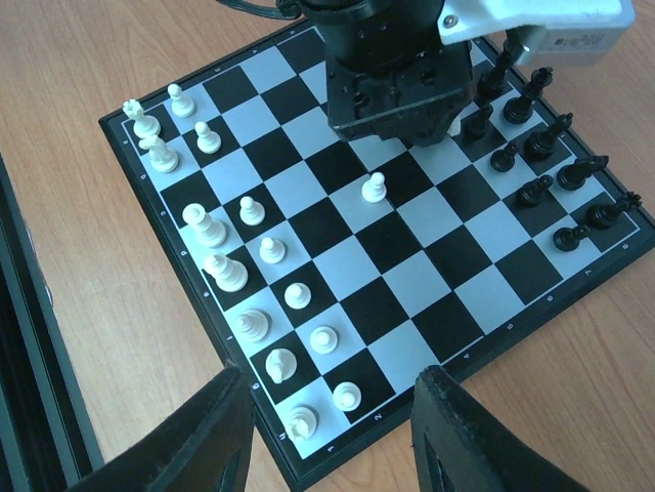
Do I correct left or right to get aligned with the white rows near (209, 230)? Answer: Left
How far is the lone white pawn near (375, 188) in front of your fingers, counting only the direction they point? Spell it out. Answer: Eighteen centimetres
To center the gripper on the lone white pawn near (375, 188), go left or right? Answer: Right
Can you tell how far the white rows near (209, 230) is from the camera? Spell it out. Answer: Twenty-four centimetres
